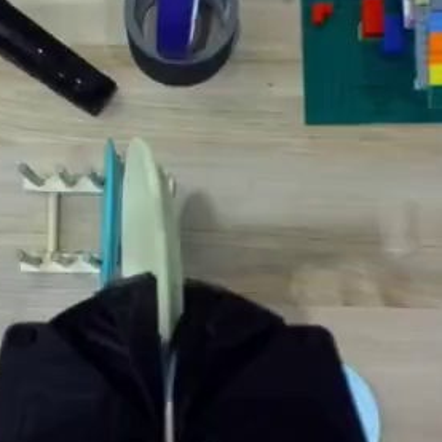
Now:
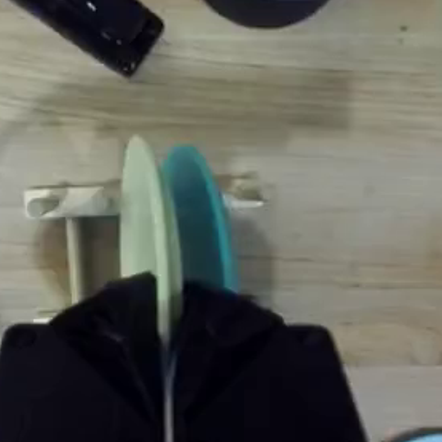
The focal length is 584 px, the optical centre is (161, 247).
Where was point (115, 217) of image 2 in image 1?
[79, 197]
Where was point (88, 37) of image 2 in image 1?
[69, 92]
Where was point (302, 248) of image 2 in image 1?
[207, 222]
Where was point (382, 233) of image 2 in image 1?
[261, 213]
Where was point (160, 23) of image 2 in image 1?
[114, 84]
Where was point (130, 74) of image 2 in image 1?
[95, 114]
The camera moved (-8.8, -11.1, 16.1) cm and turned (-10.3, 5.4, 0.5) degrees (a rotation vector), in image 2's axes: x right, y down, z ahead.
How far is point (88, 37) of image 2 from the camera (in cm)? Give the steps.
In image 1: (69, 92)
Lens distortion: small
Corrected for the turn = (69, 92) rotated by (10.3, -5.4, -0.5) degrees = (1, -31)
Shift in x = 1 - 88 = -87 px
Pixels from centre = 1 - 161 = -160 px
Depth = (focal length * move right - pixels from centre * move ahead) / shift = (584 * (-8.8) - (-160) * 16.1) / (-87) = (-5139.2 - (-2576)) / (-87) = -2563.2 / (-87) = 29.5 cm
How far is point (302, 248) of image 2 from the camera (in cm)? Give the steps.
In image 1: (207, 222)
Lens distortion: small
Corrected for the turn = (207, 222) rotated by (10.3, -5.4, -0.5) degrees = (151, 115)
Shift in x = 151 - 302 = -151 px
Pixels from centre = 151 - 161 = -10 px
Depth = (focal length * move right - pixels from centre * move ahead) / shift = (584 * (-8.8) - (-10) * 16.1) / (-151) = (-5139.2 - (-161)) / (-151) = -4978.2 / (-151) = 33.0 cm
